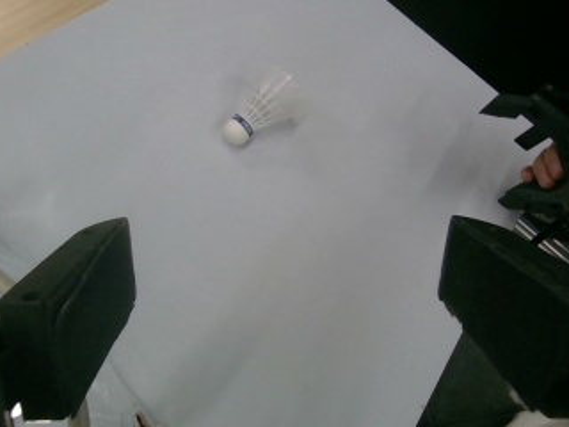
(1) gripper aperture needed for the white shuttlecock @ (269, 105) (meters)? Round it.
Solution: ~0.04 m
